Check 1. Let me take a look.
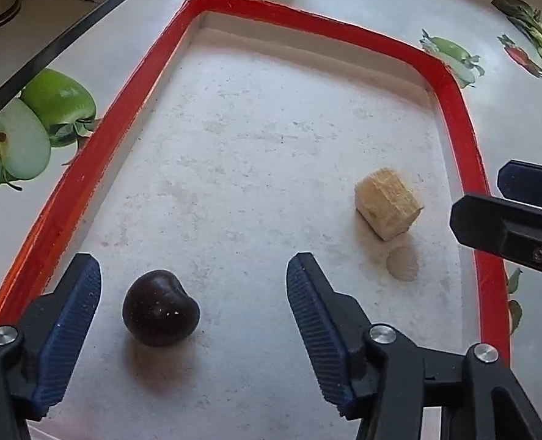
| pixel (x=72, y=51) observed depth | 19 cm. |
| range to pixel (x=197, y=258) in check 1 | 16 cm. |
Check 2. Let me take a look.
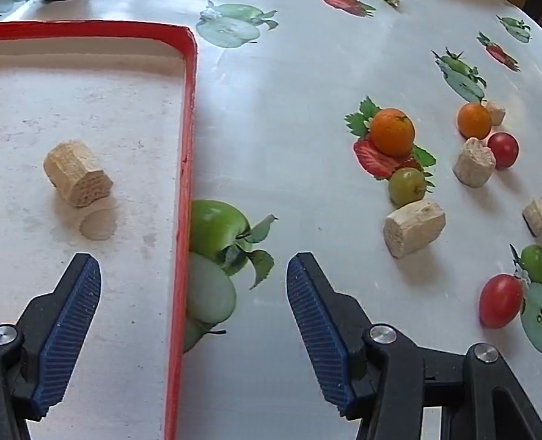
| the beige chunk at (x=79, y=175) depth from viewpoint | 17 cm. |
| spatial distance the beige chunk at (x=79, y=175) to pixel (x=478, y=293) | 26 cm. |
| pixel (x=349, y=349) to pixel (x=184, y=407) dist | 11 cm. |
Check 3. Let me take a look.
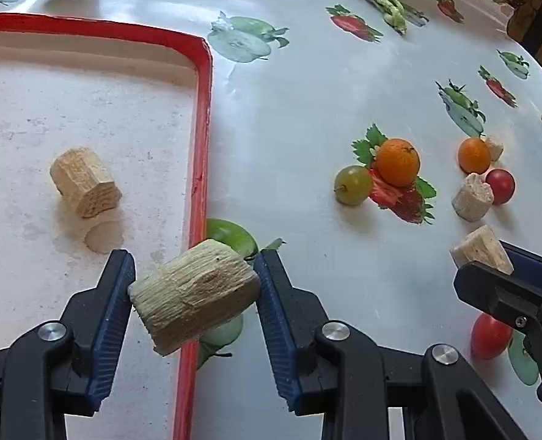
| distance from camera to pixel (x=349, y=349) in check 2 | 8 cm. |
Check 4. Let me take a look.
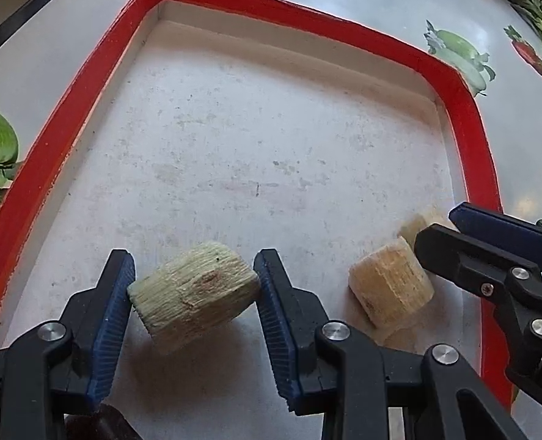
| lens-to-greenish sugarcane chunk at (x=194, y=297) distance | 10 cm. |
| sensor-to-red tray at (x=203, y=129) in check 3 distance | 22 cm. |
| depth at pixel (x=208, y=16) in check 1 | 25 cm. |
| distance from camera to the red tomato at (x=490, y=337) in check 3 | 21 cm. |
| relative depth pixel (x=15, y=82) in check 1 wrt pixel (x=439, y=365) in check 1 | 10 cm. |
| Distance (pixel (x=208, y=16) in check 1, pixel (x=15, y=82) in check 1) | 15 cm. |
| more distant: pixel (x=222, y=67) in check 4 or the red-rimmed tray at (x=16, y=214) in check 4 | Pixel (x=222, y=67) in check 4. |
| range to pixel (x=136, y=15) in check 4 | 17 cm. |
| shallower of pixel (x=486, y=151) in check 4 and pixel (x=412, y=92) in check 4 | Pixel (x=486, y=151) in check 4. |
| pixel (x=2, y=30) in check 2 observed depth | 23 cm. |
